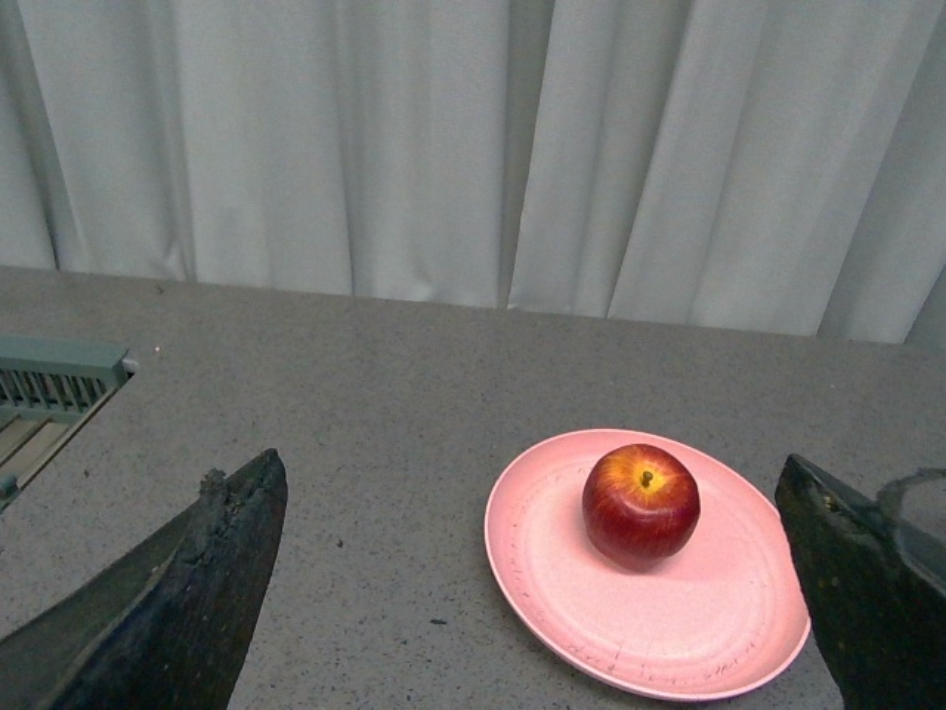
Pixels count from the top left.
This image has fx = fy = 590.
What distance is the salmon-pink plate near (704, 627) from the robot's fingertips in centimeters? No need to be exact.
35 cm
What distance is the apple near (642, 494) from the robot's fingertips in centimeters? No need to be exact.
32 cm
